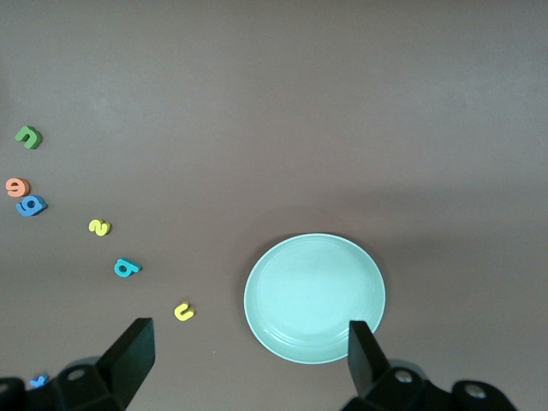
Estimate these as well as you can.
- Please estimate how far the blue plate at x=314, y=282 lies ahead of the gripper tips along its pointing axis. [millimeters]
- 306mm
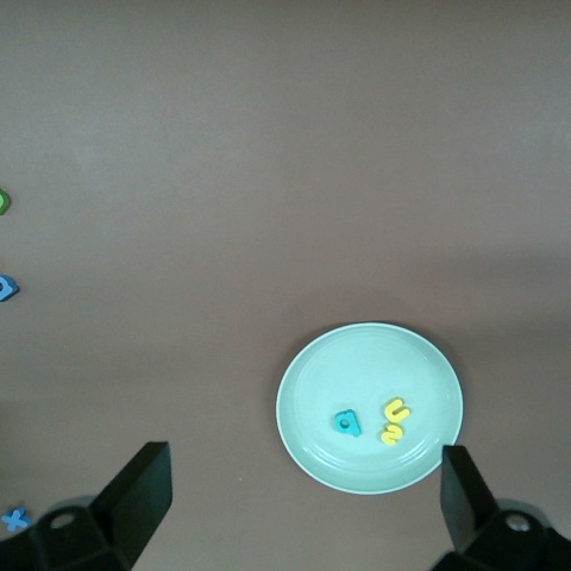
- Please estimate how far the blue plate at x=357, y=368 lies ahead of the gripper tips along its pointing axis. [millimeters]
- 330mm
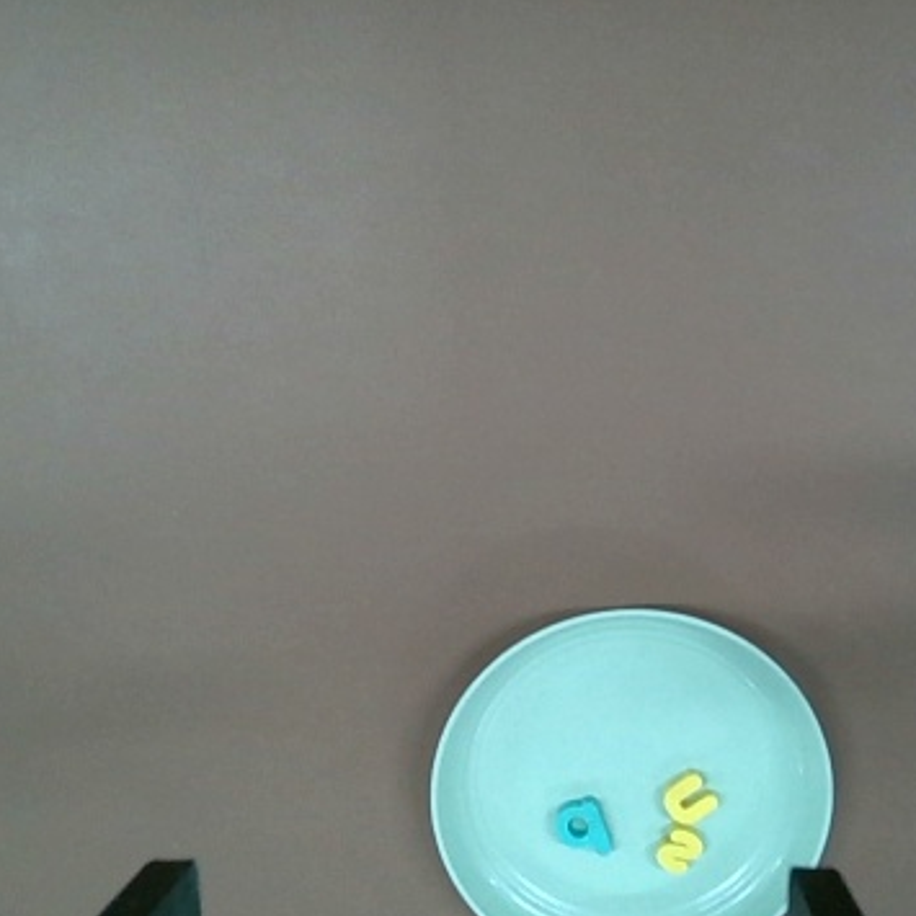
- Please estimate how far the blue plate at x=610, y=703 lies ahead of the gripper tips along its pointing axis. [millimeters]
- 332mm
